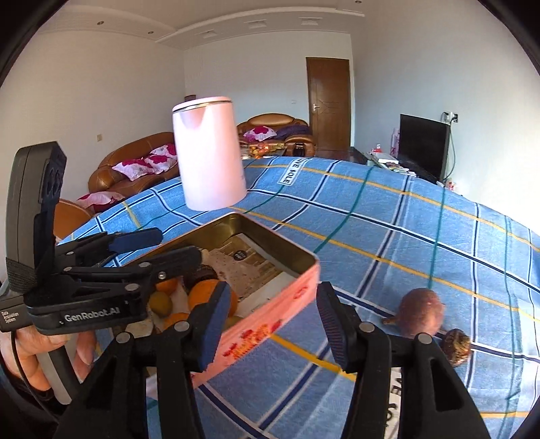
Input: depth check: the brown round fruit at (422,311) beyond the pink kettle at (211,152)? Write 1 for yes and 0 for no.
Output: 0
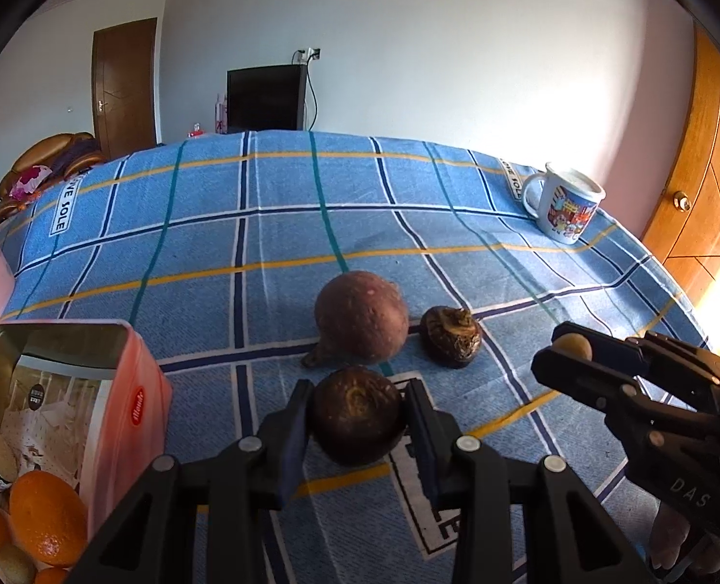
Input: depth check: the printed white mug at (564,205) beyond the blue cloth at (271,215)? Write 1 for yes and 0 for no.
Output: 1
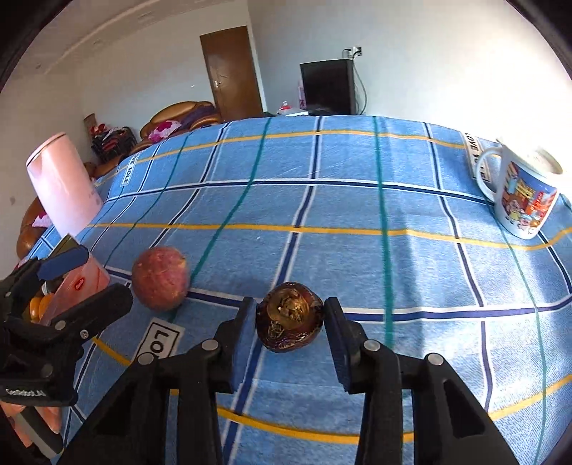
Input: depth check: the surface at (380,85) beyond the surface at (381,182)? Write 1 for yes and 0 for no.
Output: 1
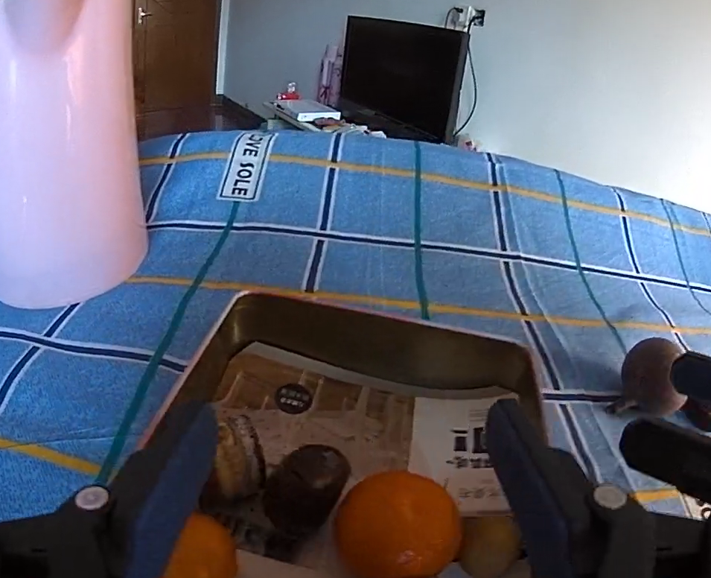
Input: depth check: the dark fruit at (307,483) beyond the brown round fruit at (650,371)? Write 1 for yes and 0 for no.
Output: 0
